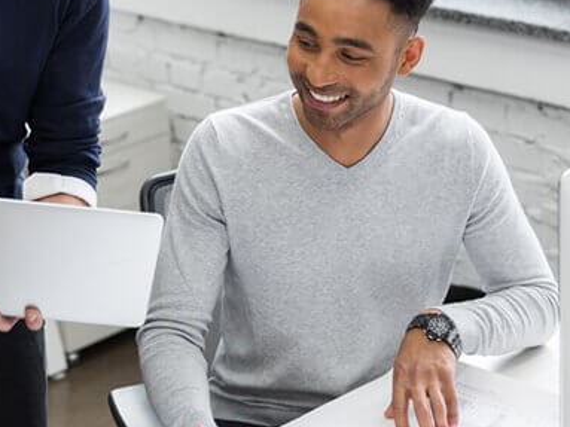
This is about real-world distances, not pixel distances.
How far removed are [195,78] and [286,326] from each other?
1.60 meters

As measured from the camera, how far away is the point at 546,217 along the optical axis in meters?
2.76

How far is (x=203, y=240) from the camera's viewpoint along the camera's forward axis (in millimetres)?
1801

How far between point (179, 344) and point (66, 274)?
206 mm

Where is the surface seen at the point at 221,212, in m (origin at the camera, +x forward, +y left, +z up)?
(1.82, 0.08, 0.00)

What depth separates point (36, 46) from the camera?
184 centimetres

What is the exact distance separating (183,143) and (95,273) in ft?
5.98

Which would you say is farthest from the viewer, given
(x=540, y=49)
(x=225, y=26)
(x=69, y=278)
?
(x=225, y=26)

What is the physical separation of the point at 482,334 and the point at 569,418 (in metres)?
0.46

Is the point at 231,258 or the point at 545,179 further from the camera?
the point at 545,179

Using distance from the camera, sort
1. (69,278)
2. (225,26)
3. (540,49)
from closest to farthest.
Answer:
1. (69,278)
2. (540,49)
3. (225,26)

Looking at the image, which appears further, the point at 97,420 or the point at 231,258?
the point at 97,420

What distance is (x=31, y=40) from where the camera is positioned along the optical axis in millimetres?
1837

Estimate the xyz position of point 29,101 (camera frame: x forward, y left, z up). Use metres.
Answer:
(1.87, 0.33, 0.15)

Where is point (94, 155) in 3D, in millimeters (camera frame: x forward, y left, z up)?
(1960, 260, 79)

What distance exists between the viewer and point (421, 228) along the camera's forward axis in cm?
184

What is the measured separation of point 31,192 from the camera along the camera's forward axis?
190 cm

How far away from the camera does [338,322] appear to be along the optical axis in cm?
184

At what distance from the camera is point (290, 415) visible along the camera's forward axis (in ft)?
6.11

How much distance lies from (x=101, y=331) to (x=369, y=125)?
5.43 feet

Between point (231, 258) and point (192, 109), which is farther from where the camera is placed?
point (192, 109)

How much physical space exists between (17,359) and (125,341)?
4.89 feet

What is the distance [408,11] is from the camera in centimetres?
178
